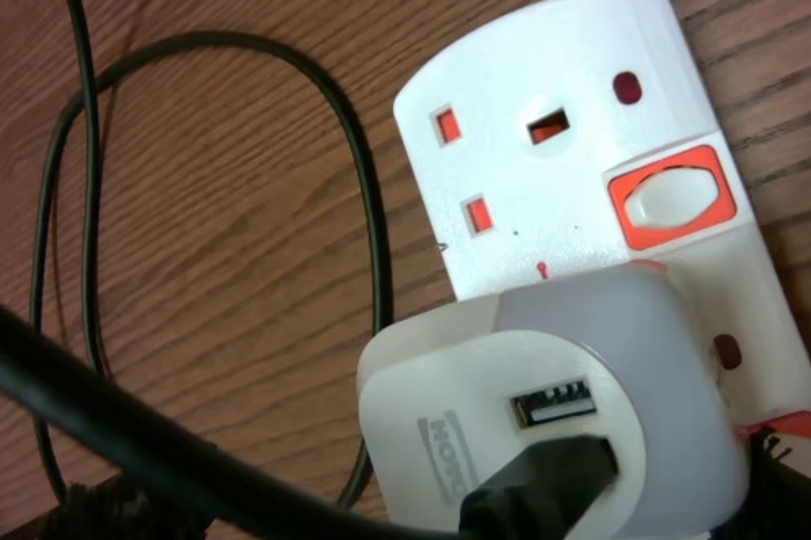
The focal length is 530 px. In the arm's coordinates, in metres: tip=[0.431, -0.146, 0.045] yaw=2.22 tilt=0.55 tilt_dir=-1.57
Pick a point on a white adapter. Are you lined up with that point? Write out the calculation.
White adapter: at (563, 358)
Where the gripper would land: (472, 475)
Error right in the picture ~ 0.018 m
Error up in the picture ~ 0.025 m
Picture right, in the arm's axes = (cos(yaw), sin(yaw)) = (cos(2.22), sin(2.22)) = (-0.605, 0.797)
Picture up, in the arm's axes = (-sin(yaw), cos(yaw)) = (-0.797, -0.605)
Move = error right * picture right + error up * picture up = 0.018 * (-0.605, 0.797) + 0.025 * (-0.797, -0.605) = (-0.031, -0.001) m
New position = tip + move = (0.431, -0.146) + (-0.031, -0.001) = (0.400, -0.147) m
Distance to move = sqrt((-0.031)**2 + (-0.001)**2) = 0.031 m
Lined up (within 0.02 m)? 0.031 >= 0.02, so no
